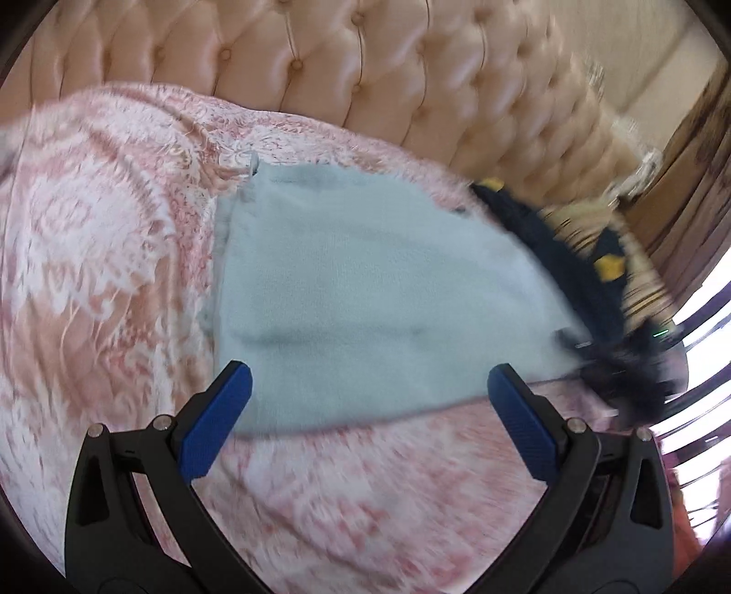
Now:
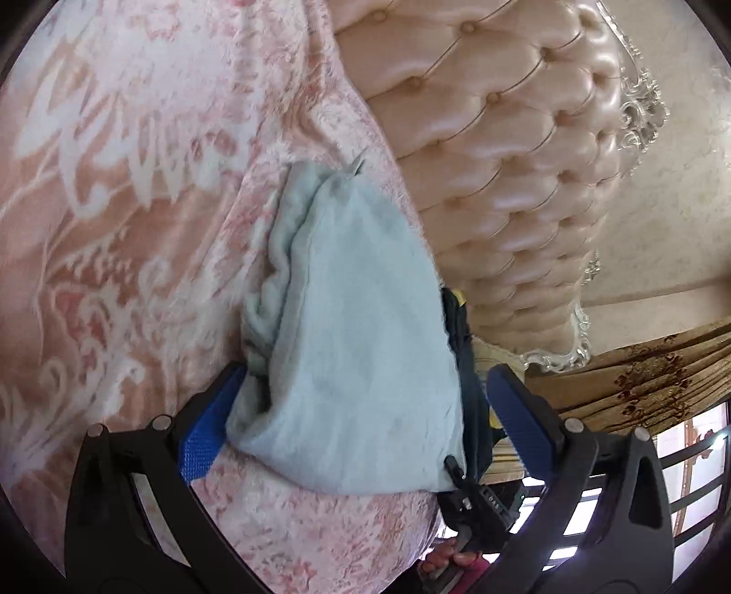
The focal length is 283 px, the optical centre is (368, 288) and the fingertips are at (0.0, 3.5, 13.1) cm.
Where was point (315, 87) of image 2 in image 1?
[209, 146]
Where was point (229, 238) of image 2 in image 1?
[195, 283]
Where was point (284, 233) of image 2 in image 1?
[218, 255]
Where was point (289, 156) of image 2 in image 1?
[215, 204]
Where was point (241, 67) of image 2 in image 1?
[139, 186]
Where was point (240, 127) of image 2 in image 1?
[157, 211]
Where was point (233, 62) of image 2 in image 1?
[134, 190]
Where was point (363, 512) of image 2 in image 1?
[426, 434]
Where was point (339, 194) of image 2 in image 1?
[247, 198]
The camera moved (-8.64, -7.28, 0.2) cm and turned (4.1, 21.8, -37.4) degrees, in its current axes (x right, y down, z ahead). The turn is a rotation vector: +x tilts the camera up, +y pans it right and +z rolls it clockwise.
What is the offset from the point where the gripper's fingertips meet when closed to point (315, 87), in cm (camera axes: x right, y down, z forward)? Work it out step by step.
Same point in image 1: (209, 146)
Lens distortion: large, but it mostly cancels out here
Without the rotation = (209, 146) rotated by (-4.1, -21.8, 37.4) degrees = (204, 21)
Parallax in x = 204 - 315 = -111 px
Pixels from centre = 204 - 368 = -164 px
Depth = (focal length × move right - pixels from centre × move ahead) / parallax = (283 × (-8.64) - (-164) × 0.2) / (-111) = (-2445.12 - (-32.8)) / (-111) = -2412.32 / (-111) = 21.7 cm
Right of the camera ≈ -5.1 cm
Down from the camera ≈ -19.2 cm
From the fingertips = (right, down, depth) - fingertips = (-5.1, -19.2, 21.7) - (0.0, 3.5, 13.1) = (-5.1, -22.7, 8.6) cm
Between the fingers? no
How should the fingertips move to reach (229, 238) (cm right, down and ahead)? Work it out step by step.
Same point in image 1: (195, 283)
Lens distortion: too large to triangulate
Depth by eye ≈ 12.5 cm
Right of the camera ≈ -6.8 cm
Down from the camera ≈ -2.4 cm
From the fingertips = (right, down, depth) - fingertips = (-6.8, -2.4, 12.5) - (0.0, 3.5, 13.1) = (-6.8, -5.9, -0.6) cm
Between the fingers? no
